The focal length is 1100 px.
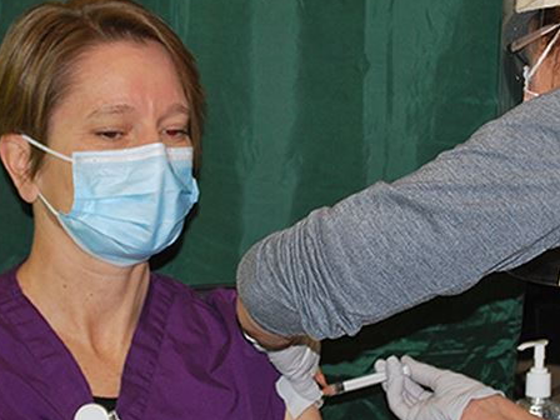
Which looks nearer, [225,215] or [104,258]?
[104,258]

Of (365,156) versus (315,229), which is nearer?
(315,229)

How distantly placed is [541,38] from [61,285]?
724 millimetres

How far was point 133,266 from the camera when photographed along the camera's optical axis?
1.57 m

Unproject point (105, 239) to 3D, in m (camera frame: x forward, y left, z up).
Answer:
(1.48, 0.23, -0.04)

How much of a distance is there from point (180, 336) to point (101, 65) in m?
0.40

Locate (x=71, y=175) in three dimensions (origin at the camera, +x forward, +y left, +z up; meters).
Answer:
(1.48, 0.28, 0.05)

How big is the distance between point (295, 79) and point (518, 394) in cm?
107

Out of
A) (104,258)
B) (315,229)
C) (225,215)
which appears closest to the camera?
(315,229)

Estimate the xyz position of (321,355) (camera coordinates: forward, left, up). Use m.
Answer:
(1.87, -0.07, -0.25)

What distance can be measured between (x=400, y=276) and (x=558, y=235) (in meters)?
0.16

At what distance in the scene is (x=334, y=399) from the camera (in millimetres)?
1878

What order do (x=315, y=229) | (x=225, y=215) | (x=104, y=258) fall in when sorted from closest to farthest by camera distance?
(x=315, y=229) → (x=104, y=258) → (x=225, y=215)

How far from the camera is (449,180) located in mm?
1078

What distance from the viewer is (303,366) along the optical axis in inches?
61.0

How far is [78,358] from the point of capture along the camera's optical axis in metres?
1.50

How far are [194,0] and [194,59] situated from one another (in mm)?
94

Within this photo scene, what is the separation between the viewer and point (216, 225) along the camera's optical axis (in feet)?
5.86

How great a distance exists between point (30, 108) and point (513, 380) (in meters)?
1.05

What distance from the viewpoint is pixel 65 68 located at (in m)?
1.49

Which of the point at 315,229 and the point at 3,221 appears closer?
the point at 315,229

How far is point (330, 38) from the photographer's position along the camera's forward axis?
1800 mm

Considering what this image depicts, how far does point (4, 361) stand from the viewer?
142 cm
